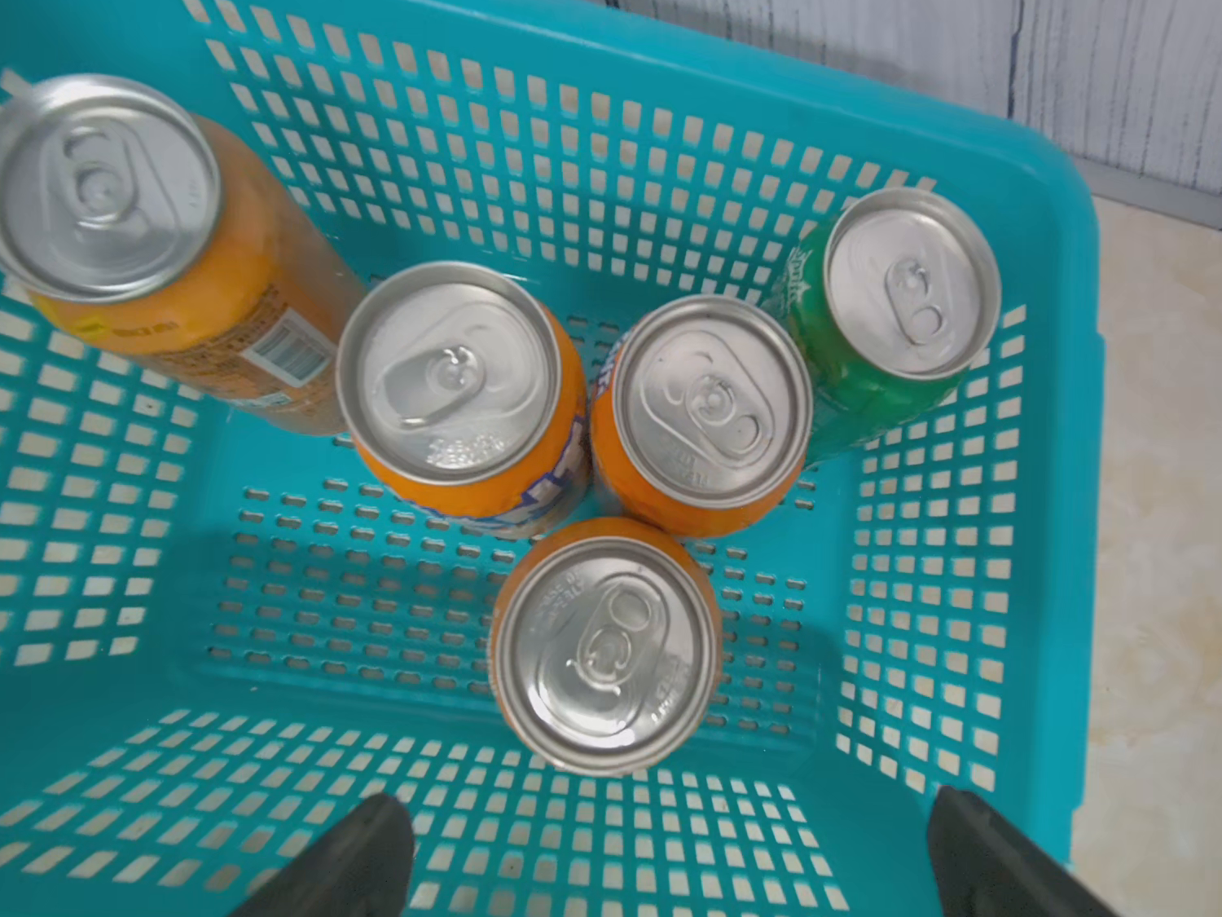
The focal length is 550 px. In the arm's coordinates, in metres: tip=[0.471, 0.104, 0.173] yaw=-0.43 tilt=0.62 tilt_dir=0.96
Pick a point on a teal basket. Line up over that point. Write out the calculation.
Teal basket: at (197, 630)
Spot straight below the gripper: (654, 734)
Error right in the picture ~ -0.180 m
Error up in the picture ~ 0.014 m
Picture right, in the arm's axes = (cos(yaw), sin(yaw)) = (cos(-0.43), sin(-0.43)) = (0.909, -0.417)
Picture up, in the arm's axes = (-sin(yaw), cos(yaw)) = (0.417, 0.909)
Move = error right * picture right + error up * picture up = -0.180 * (0.909, -0.417) + 0.014 * (0.417, 0.909) = (-0.158, 0.088) m
Goal = tip + move = (0.471, 0.104) + (-0.158, 0.088) = (0.313, 0.192) m
Distance to move = sqrt((-0.158)**2 + 0.088**2) = 0.181 m
Lined up before the move (within 0.02 m)? 0.181 >= 0.02, so no
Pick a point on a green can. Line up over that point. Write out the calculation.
Green can: at (887, 297)
Spot straight below the gripper: (654, 734)
Error right in the picture ~ 0.067 m
Error up in the picture ~ 0.111 m
Picture right, in the arm's axes = (cos(yaw), sin(yaw)) = (cos(-0.43), sin(-0.43)) = (0.909, -0.417)
Picture up, in the arm's axes = (-sin(yaw), cos(yaw)) = (0.417, 0.909)
Move = error right * picture right + error up * picture up = 0.067 * (0.909, -0.417) + 0.111 * (0.417, 0.909) = (0.107, 0.073) m
Goal = tip + move = (0.471, 0.104) + (0.107, 0.073) = (0.578, 0.177) m
Distance to move = sqrt(0.107**2 + 0.073**2) = 0.130 m
Lined up before the move (within 0.02 m)? 0.130 >= 0.02, so no
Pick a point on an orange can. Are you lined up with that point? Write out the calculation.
Orange can: at (164, 249)
Spot straight below the gripper: (654, 734)
Error right in the picture ~ -0.120 m
Error up in the picture ~ 0.108 m
Picture right, in the arm's axes = (cos(yaw), sin(yaw)) = (cos(-0.43), sin(-0.43)) = (0.909, -0.417)
Picture up, in the arm's axes = (-sin(yaw), cos(yaw)) = (0.417, 0.909)
Move = error right * picture right + error up * picture up = -0.120 * (0.909, -0.417) + 0.108 * (0.417, 0.909) = (-0.064, 0.148) m
Goal = tip + move = (0.471, 0.104) + (-0.064, 0.148) = (0.407, 0.252) m
Distance to move = sqrt((-0.064)**2 + 0.148**2) = 0.161 m
Lined up (within 0.02 m)? 0.161 >= 0.02, so no
